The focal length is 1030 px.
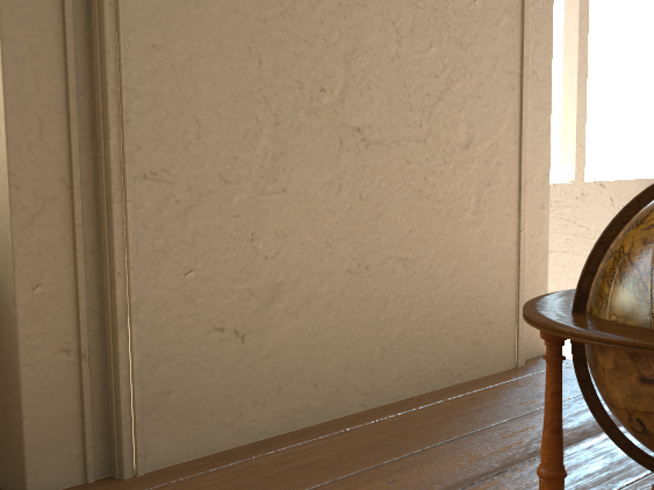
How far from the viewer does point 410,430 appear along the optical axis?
17.5 feet

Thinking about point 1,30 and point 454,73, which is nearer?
point 1,30

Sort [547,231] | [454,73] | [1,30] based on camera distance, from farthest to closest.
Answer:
[547,231] → [454,73] → [1,30]

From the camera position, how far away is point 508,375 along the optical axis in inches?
258

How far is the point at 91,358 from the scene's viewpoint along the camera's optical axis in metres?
4.56

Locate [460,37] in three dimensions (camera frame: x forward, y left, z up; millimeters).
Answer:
(6145, -794, 1226)

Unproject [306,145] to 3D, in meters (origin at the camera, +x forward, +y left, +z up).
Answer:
(5.29, 0.10, 0.50)

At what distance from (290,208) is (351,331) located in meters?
0.82

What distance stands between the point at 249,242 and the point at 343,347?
2.97 feet

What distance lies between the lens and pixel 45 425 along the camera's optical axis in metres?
4.42

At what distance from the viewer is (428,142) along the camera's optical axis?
599 centimetres

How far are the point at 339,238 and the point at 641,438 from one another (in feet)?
9.08

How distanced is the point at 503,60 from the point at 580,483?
3.00 meters

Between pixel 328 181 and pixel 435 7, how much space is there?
1312 millimetres

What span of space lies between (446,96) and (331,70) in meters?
0.97

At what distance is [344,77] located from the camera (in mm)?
5460

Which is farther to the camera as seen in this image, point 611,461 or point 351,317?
point 351,317

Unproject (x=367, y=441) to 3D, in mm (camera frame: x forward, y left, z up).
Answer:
(5124, -204, -989)

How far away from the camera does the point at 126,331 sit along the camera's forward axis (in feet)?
15.0

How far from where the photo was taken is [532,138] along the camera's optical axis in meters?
6.92

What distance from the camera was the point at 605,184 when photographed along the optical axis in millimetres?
9444

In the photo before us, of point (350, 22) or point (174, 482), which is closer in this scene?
point (174, 482)

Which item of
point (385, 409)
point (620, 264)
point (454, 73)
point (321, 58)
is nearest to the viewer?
point (620, 264)
